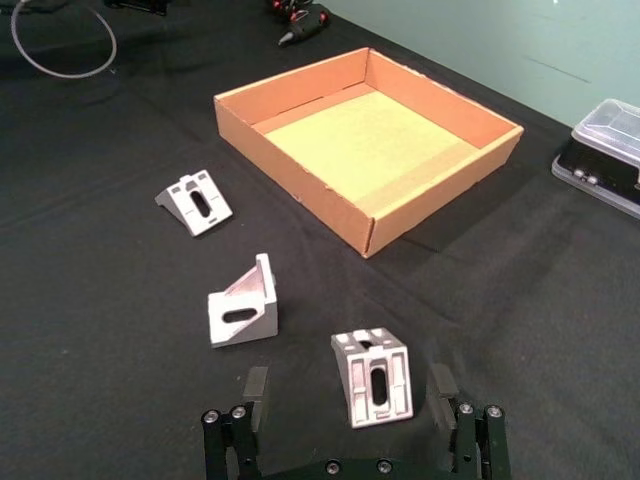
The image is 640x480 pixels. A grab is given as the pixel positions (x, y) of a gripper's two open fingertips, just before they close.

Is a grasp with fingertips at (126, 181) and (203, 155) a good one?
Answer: No

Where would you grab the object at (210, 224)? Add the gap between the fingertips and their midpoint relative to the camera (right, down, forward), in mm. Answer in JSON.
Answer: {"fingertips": [[161, 222], [223, 187]], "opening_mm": 57, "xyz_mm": [-98, -29, 307]}

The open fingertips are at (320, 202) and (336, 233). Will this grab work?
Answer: No

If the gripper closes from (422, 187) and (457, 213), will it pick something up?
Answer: Yes

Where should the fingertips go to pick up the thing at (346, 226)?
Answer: [[395, 193], [438, 241]]

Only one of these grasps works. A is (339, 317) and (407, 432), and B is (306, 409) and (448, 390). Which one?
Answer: B

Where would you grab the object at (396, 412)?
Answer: [[322, 379], [416, 363]]

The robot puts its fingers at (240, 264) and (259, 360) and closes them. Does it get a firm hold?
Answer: Yes

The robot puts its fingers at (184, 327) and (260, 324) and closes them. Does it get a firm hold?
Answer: No

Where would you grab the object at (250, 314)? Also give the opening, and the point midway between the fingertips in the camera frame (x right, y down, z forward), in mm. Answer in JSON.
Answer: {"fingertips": [[203, 309], [300, 306]], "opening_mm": 59, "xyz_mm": [-42, 42, 246]}

